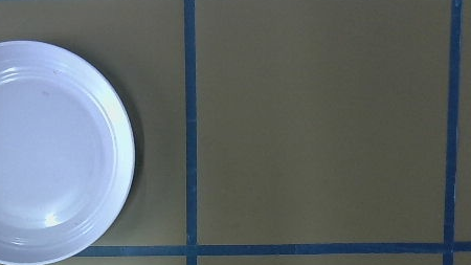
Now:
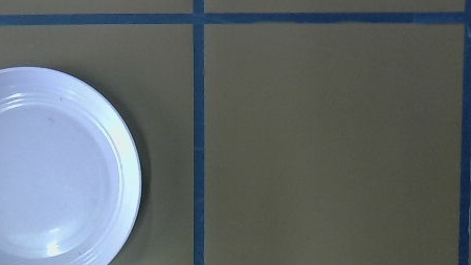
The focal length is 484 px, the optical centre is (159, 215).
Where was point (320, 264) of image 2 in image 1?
[310, 231]
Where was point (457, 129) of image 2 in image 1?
[444, 98]
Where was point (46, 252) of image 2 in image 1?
[44, 223]
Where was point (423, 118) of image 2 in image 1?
[410, 88]
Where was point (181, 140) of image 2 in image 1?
[173, 112]
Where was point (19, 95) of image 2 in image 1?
[14, 69]
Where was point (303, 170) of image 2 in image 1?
[292, 140]
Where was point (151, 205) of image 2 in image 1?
[144, 176]
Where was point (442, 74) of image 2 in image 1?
[429, 44]
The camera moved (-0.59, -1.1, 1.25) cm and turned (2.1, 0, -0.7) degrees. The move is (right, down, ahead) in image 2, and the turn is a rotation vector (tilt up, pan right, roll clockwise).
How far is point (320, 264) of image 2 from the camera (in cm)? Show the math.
Same point in image 1: (310, 231)
Lens distortion: small
Without the rotation = (310, 231) rotated by (-2.1, 0, 0.7) degrees = (310, 251)
Shift in y = 251 - 264 = -13 px
Pixels from centre = 251 - 215 = 36 px
Depth = (focal length · move down - pixels from centre · move ahead) / shift = (484 · (-1.1) - 36 · 1.25) / (-13) = (-532.4 - 45) / (-13) = -577.4 / (-13) = 44.4 cm
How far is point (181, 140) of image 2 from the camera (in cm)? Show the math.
Same point in image 1: (173, 112)
Lens distortion: small
Without the rotation = (173, 112) rotated by (-2.1, 0, 0.7) degrees = (174, 131)
Shift in y = 131 - 140 = -9 px, too small to triangulate
Estimated depth ≈ 44.2 cm
